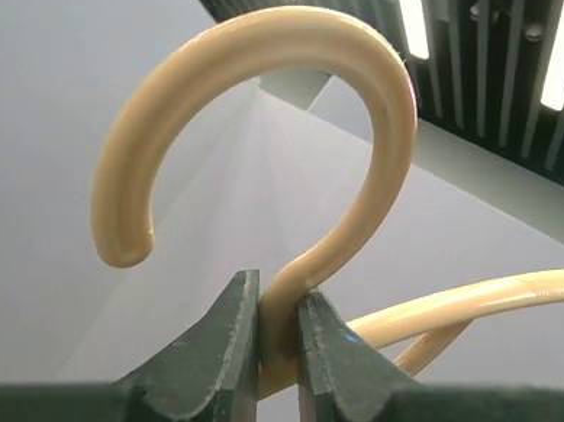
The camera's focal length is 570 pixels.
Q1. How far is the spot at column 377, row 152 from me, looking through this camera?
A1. about 12.1 cm

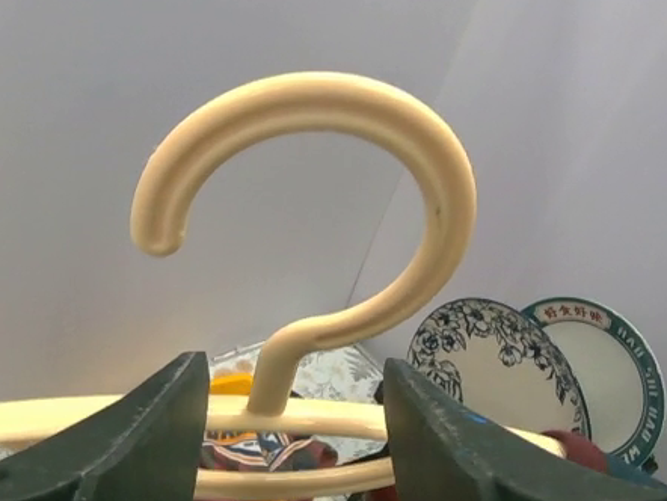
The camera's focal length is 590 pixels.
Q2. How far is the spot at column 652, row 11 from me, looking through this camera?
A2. about 68.1 cm

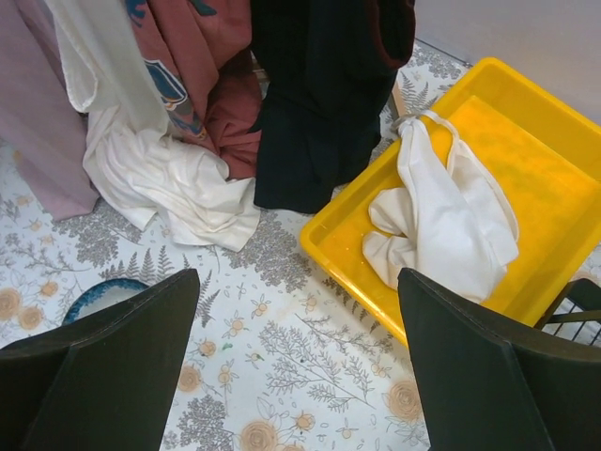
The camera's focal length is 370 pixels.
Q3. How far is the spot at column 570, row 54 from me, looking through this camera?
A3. about 49.4 cm

